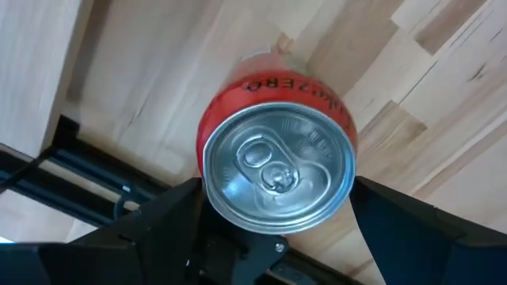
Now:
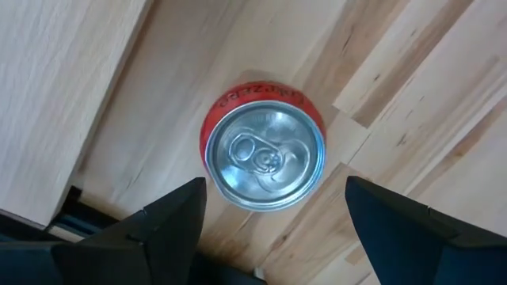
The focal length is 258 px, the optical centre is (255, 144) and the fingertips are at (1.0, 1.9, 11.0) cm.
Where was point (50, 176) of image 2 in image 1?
[31, 99]
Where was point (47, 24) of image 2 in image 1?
out of view
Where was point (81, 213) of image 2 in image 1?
[79, 150]
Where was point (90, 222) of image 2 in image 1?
[88, 161]
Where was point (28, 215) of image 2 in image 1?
[12, 144]
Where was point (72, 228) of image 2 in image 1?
[67, 165]
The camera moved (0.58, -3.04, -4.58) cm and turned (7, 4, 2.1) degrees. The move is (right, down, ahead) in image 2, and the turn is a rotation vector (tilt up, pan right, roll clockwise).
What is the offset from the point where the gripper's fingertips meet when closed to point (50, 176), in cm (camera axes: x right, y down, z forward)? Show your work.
Same point in image 1: (31, 99)
Lens distortion: small
Corrected for the turn = (31, 99) rotated by (-7, -4, -2.1) degrees = (-1, 138)
Disparity in x = -1 − 50 = -51 px
Pixels from centre = -1 − 255 = -256 px
Depth = (focal length × move right − pixels from centre × move ahead) / disparity = (258 × 0.58 − (-256) × (-4.58)) / (-51) = (149.64 − 1172.48) / (-51) = -1022.84 / (-51) = 20.1 cm
Right of the camera ≈ -16.2 cm
Down from the camera ≈ 2.5 cm
Offset = (right, down, depth) − fingertips = (-16.2, 2.5, 20.1) − (1.0, 1.9, 11.0) = (-17.2, 0.6, 9.1) cm
Would closing now pinch that exact spot? no
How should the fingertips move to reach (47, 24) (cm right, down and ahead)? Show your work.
Same point in image 1: out of view, so can't triangulate
Depth by eye ≈ 16.3 cm
Right of the camera ≈ -13.4 cm
Down from the camera ≈ -7.7 cm
Offset = (right, down, depth) − fingertips = (-13.4, -7.7, 16.3) − (1.0, 1.9, 11.0) = (-14.4, -9.6, 5.3) cm
Would closing now pinch that exact spot? no
